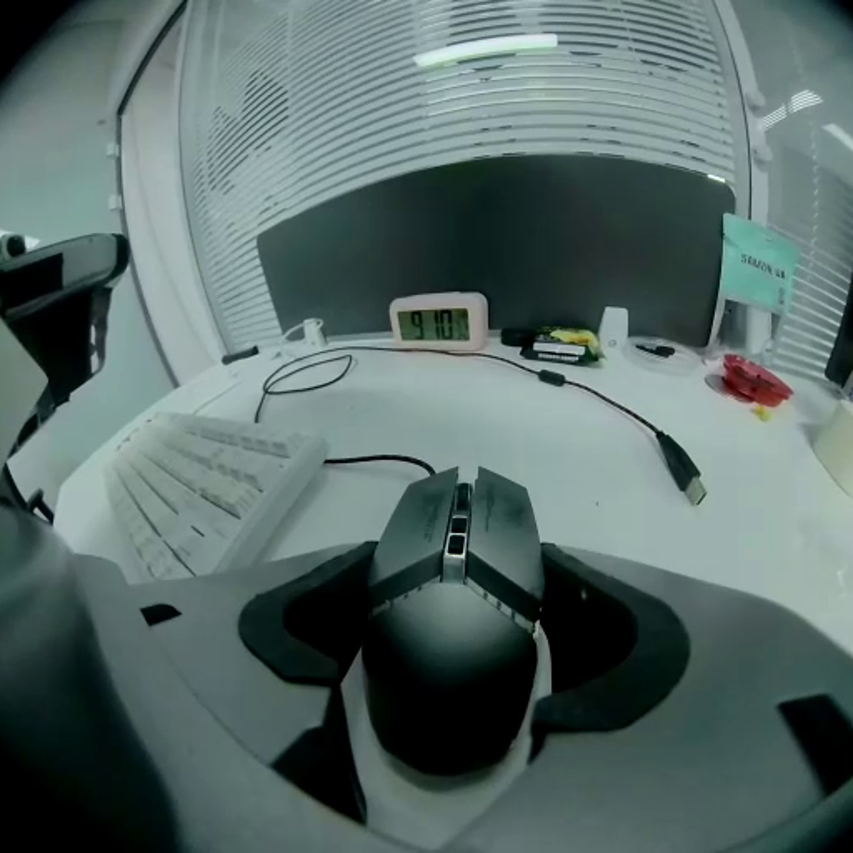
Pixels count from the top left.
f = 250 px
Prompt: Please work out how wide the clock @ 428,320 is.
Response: 7.5 centimetres

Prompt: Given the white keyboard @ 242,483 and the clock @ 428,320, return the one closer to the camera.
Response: The white keyboard

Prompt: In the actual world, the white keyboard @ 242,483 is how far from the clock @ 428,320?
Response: 29.2 centimetres

